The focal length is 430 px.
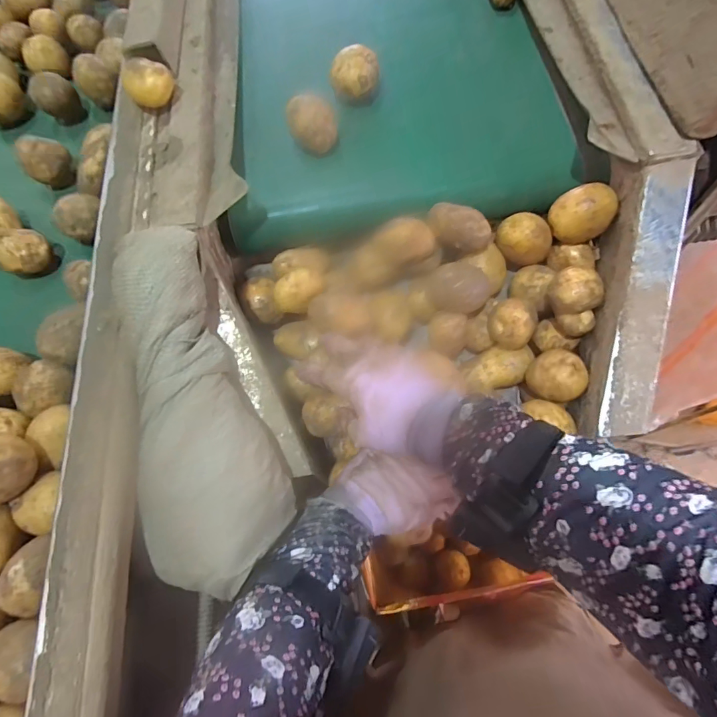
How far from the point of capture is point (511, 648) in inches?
16.05

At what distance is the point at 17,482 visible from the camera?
314 mm

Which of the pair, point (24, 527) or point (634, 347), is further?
point (634, 347)

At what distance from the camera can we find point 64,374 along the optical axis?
36.6 cm

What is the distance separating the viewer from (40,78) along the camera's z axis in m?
0.48

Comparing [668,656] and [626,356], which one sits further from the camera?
[626,356]

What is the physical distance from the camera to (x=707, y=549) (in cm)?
22.6

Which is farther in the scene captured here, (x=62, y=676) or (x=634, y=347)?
(x=634, y=347)

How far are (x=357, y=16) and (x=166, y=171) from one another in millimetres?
355

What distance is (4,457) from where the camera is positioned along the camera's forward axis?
308 millimetres

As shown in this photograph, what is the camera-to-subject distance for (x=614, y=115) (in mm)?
415

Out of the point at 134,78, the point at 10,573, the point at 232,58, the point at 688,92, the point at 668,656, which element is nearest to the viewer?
the point at 668,656

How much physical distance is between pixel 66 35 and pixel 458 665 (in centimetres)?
86.2

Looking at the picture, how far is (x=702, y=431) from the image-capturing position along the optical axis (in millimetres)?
1214

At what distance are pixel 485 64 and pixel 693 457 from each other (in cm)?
121.8

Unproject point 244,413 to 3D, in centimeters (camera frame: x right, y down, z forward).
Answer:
(-9.4, 4.5, 35.7)

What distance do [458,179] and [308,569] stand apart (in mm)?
415

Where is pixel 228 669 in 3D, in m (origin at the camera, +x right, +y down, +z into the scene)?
(-0.076, 0.182, 0.252)

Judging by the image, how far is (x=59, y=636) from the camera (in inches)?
10.69

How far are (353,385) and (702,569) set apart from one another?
249mm

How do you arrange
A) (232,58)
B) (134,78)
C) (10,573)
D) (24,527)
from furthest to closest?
(232,58)
(134,78)
(24,527)
(10,573)

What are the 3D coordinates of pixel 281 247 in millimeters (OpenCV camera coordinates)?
(-84, -122, 474)

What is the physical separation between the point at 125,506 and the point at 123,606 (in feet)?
0.21
